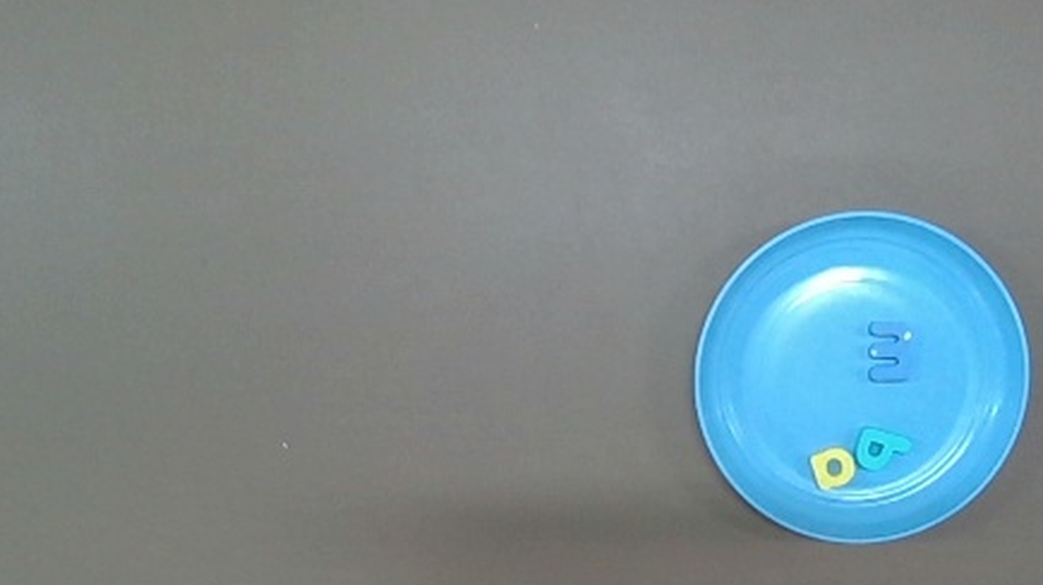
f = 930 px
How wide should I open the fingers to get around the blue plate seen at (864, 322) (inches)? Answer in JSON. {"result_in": 7.7}
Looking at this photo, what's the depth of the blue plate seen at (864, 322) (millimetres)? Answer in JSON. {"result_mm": 562}
